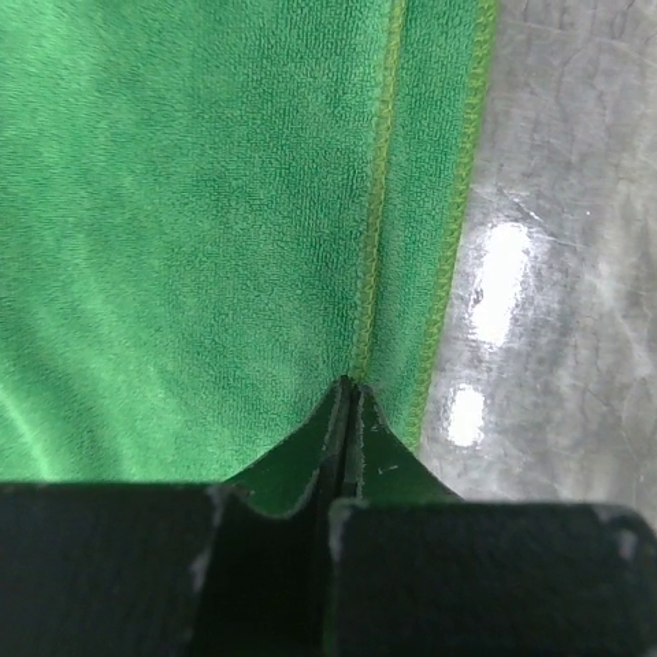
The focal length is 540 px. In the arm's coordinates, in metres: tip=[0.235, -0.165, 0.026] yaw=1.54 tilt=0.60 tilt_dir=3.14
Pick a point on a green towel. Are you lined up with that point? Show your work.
Green towel: at (159, 233)
Going straight down, the gripper lands at: (357, 376)
Offset right in the image ~ -0.056 m
Offset up in the image ~ 0.043 m
Image right, in the arm's axes = (cos(yaw), sin(yaw)) = (cos(1.54), sin(1.54)) = (0.031, 1.000)
Image up, in the arm's axes = (-sin(yaw), cos(yaw)) = (-1.000, 0.031)
Move = offset right * image right + offset up * image up = -0.056 * (0.031, 1.000) + 0.043 * (-1.000, 0.031) = (-0.045, -0.055) m
Goal = tip + move = (0.235, -0.165) + (-0.045, -0.055) = (0.190, -0.220) m
Distance to move = sqrt((-0.045)**2 + (-0.055)**2) = 0.071 m
Lined up (within 0.02 m)? 0.071 >= 0.02, so no
